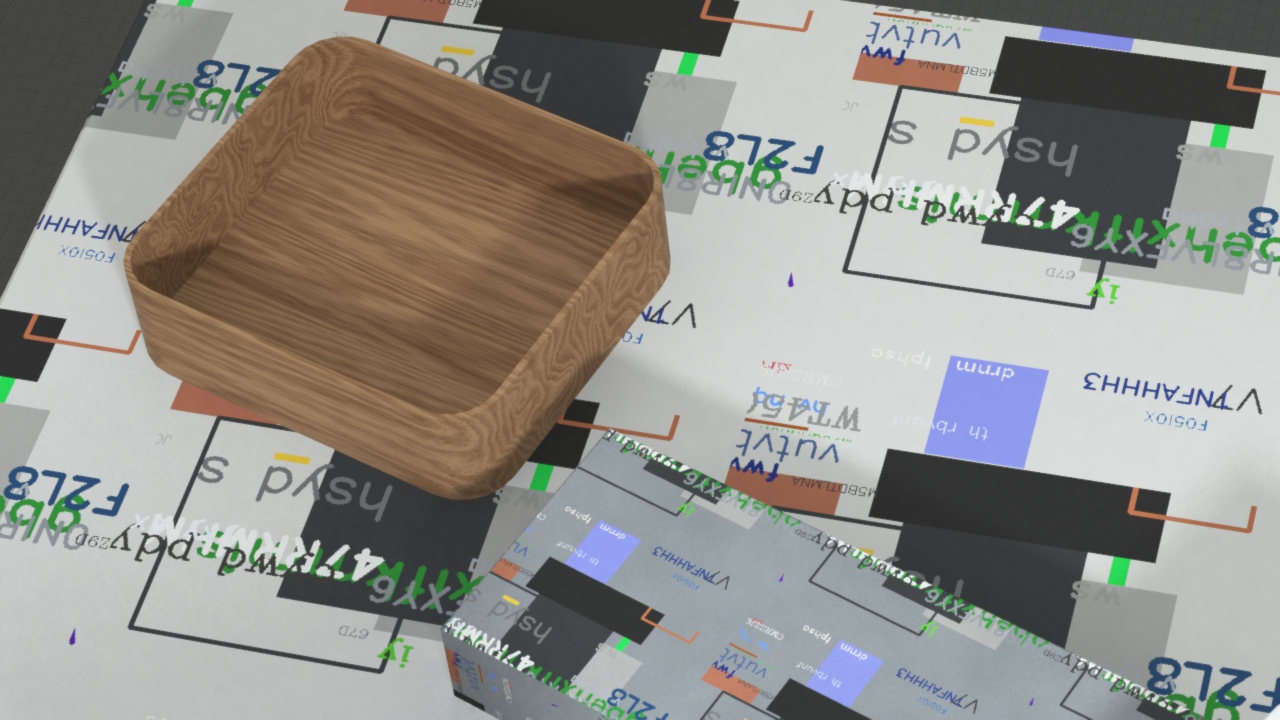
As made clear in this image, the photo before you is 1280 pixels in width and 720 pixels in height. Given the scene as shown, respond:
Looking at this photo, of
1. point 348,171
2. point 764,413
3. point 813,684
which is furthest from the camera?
point 348,171

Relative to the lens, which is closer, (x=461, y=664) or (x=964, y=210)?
(x=461, y=664)

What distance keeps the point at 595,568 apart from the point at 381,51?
21.0cm

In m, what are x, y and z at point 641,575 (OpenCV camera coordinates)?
(0.000, 0.059, 1.039)

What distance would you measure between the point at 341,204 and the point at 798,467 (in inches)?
6.93

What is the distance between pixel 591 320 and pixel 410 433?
6.6cm

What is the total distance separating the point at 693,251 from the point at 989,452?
119 mm

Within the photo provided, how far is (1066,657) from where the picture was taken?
1.010m

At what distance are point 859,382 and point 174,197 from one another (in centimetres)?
21.1

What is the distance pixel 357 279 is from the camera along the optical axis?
1156 mm

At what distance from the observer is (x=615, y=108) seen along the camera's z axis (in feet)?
3.928

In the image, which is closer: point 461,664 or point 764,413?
point 461,664

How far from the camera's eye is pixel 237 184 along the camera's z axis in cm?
116.6

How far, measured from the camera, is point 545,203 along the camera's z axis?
1.170m

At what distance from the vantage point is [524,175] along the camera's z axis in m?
1.176

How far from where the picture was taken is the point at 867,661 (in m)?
1.014

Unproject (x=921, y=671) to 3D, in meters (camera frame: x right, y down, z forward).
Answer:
(0.075, 0.082, 1.011)

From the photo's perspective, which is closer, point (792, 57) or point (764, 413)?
point (764, 413)

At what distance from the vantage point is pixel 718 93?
1.198 m

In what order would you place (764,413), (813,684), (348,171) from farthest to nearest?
(348,171)
(764,413)
(813,684)

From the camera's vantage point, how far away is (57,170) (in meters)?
2.249

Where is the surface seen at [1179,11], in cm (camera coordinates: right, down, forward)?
(31.9, -20.6, 225.6)

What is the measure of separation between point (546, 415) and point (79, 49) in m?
1.258
